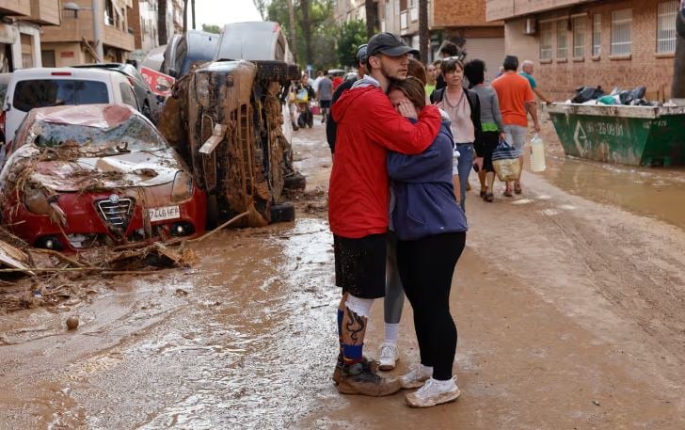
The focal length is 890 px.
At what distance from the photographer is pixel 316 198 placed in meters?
12.3

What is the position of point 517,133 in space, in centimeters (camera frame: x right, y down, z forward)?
(221, -103, 1118)

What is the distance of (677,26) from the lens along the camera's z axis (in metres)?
15.4

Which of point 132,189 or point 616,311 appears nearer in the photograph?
point 616,311

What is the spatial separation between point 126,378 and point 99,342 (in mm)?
850

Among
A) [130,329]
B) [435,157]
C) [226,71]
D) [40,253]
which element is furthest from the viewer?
[226,71]

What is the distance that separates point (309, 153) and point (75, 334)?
542 inches

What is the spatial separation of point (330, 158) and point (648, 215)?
30.1 feet

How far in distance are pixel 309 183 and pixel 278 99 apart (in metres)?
3.96

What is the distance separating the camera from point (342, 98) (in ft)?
14.7

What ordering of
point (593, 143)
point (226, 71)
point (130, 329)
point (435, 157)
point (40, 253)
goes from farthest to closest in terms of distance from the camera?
point (593, 143)
point (226, 71)
point (40, 253)
point (130, 329)
point (435, 157)

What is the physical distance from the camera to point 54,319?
6426 millimetres

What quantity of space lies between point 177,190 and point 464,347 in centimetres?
435

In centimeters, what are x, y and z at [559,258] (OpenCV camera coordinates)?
(193, 39, 793)

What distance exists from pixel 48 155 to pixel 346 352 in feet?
17.9

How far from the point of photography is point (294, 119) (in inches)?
1073

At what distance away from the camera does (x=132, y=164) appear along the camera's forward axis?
9.18 m

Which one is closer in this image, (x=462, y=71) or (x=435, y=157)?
(x=435, y=157)

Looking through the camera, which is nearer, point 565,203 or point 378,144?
point 378,144

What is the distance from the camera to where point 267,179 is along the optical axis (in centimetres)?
1005

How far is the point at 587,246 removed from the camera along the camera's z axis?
8.38 meters

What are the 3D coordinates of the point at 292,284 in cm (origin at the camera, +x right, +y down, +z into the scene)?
(-42, 58, 734)

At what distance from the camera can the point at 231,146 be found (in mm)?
9477
